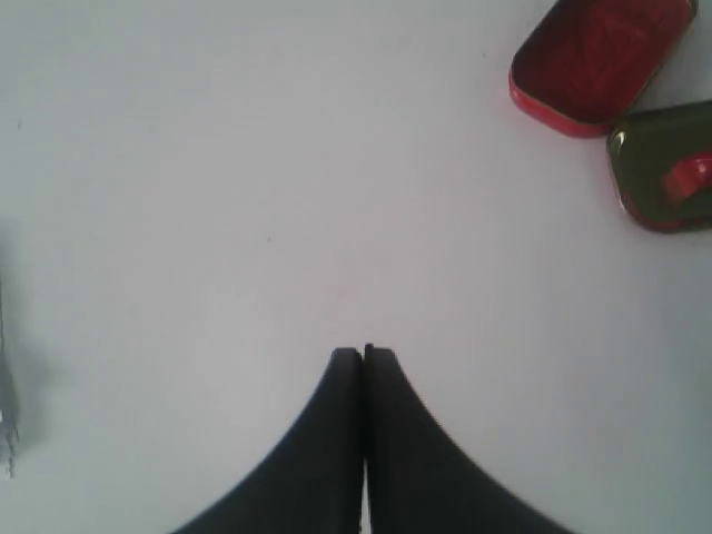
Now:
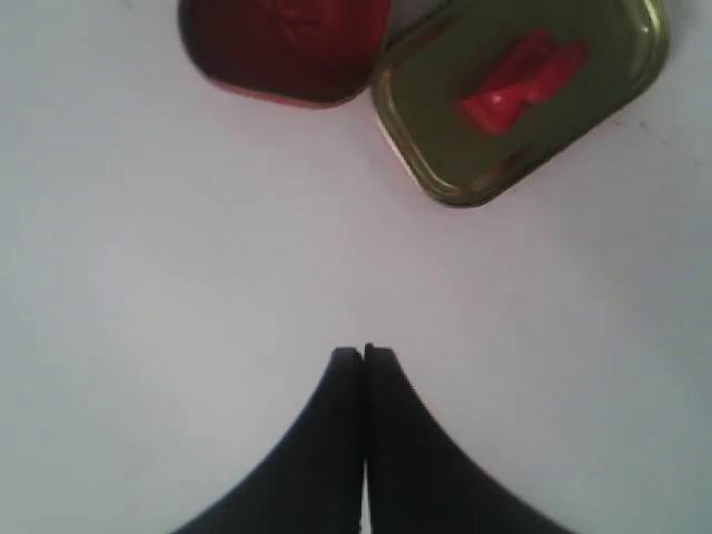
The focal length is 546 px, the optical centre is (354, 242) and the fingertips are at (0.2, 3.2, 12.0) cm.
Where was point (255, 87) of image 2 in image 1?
[540, 98]
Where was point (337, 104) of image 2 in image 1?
[586, 130]
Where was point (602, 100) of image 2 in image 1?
out of view
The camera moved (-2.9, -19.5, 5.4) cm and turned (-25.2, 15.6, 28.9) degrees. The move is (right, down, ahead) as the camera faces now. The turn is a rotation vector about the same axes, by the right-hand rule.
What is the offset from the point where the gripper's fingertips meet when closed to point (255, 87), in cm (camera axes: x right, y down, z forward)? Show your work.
In image 1: (540, 98)
Lens distortion: small
Without the rotation = (540, 98) rotated by (25.2, -15.6, -28.9) degrees = (234, -252)
Parallax in y = -252 - 87 = -339 px
Pixels from centre = -252 - 242 = -494 px
Depth = (focal length × move down - pixels from centre × move ahead) / parallax = (546 × (-19.5) - (-494) × 5.4) / (-339) = (-10647 - (-2667.6)) / (-339) = -7979.4 / (-339) = 23.5 cm
Right of the camera = (x - centre x) × depth / focal length = (255 - 354) × 23.5 / 546 = -4.3 cm
Down from the camera = (y - centre y) × depth / focal length = (87 - 242) × 23.5 / 546 = -6.7 cm
From the fingertips = (right, down, depth) - fingertips = (-4.3, -6.7, 23.5) - (0.2, 3.2, 12.0) = (-4.5, -9.9, 11.5) cm
Between the fingers? no
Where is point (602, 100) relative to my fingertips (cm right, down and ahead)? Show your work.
In image 1: out of view, so can't triangulate
Depth ≈ 25.2 cm
Right of the camera ≈ 11.3 cm
Down from the camera ≈ -6.5 cm
From the fingertips = (right, down, depth) - fingertips = (11.3, -6.5, 25.2) - (0.2, 3.2, 12.0) = (11.1, -9.7, 13.2) cm
Between the fingers? no
